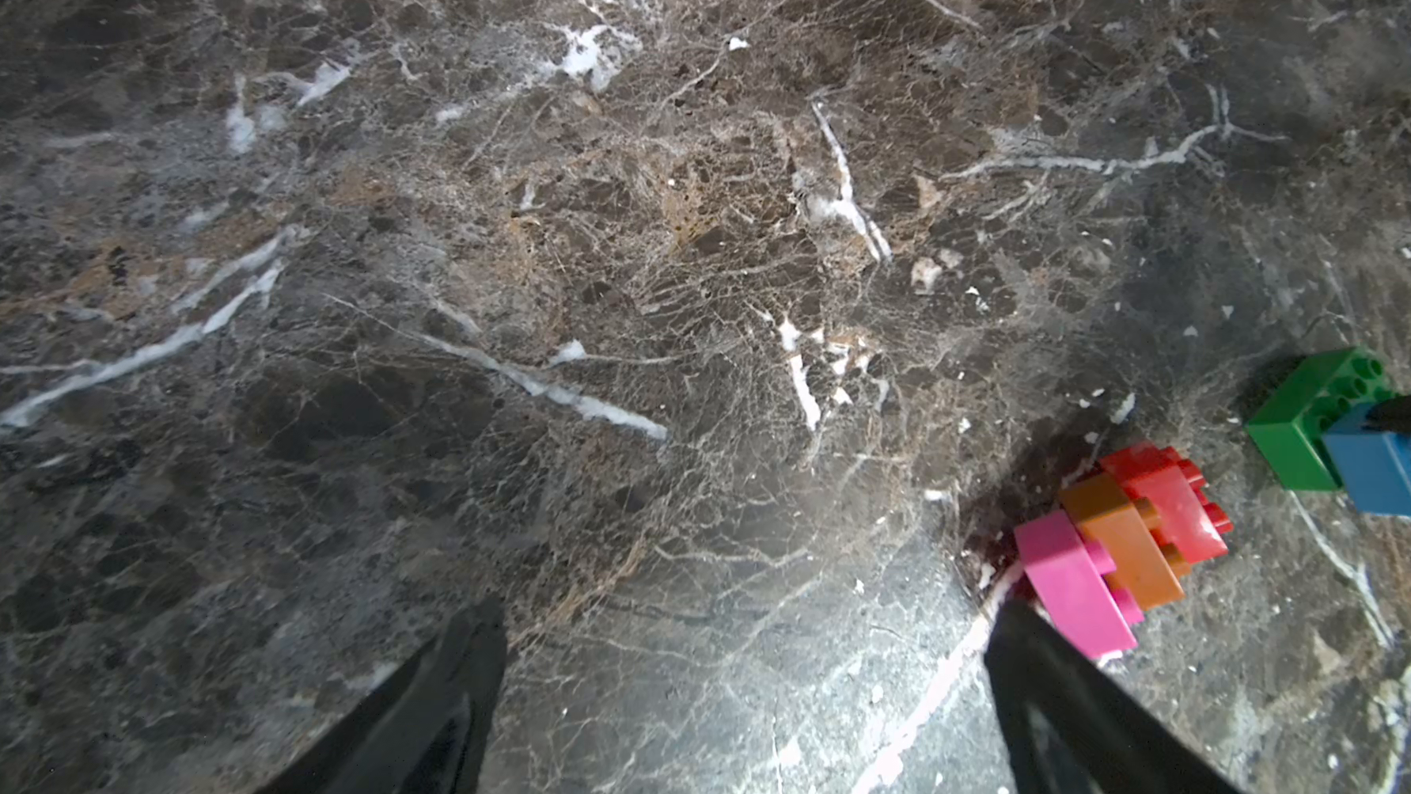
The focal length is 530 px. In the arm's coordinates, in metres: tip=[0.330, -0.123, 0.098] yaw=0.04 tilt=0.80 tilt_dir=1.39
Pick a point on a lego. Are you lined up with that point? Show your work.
Lego: pixel (1067, 564)
Going straight down, the gripper lands at: (680, 572)
Offset right in the picture ≈ 0.123 m
Offset up in the picture ≈ 0.001 m
Picture right, in the arm's axes = (cos(yaw), sin(yaw)) = (cos(0.04), sin(0.04)) = (0.999, 0.040)
Picture up, in the arm's axes = (-sin(yaw), cos(yaw)) = (-0.040, 0.999)
Move = offset right * picture right + offset up * picture up = 0.123 * (0.999, 0.040) + 0.001 * (-0.040, 0.999) = (0.123, 0.006) m
Target = tip + move = (0.330, -0.123) + (0.123, 0.006) = (0.453, -0.117) m
Distance to move = sqrt(0.123^2 + 0.006^2) = 0.123 m
Lined up (within 0.02 m)? 0.123 >= 0.02, so no
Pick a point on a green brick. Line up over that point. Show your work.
Green brick: pixel (1337, 380)
Going straight down, the gripper lands at: (680, 572)
Offset right in the picture ≈ 0.287 m
Offset up in the picture ≈ 0.067 m
Picture right, in the arm's axes = (cos(yaw), sin(yaw)) = (cos(0.04), sin(0.04)) = (0.999, 0.040)
Picture up, in the arm's axes = (-sin(yaw), cos(yaw)) = (-0.040, 0.999)
Move = offset right * picture right + offset up * picture up = 0.287 * (0.999, 0.040) + 0.067 * (-0.040, 0.999) = (0.284, 0.078) m
Target = tip + move = (0.330, -0.123) + (0.284, 0.078) = (0.614, -0.045) m
Distance to move = sqrt(0.284^2 + 0.078^2) = 0.295 m
Lined up to begin with (within 0.02 m)? 0.295 >= 0.02, so no
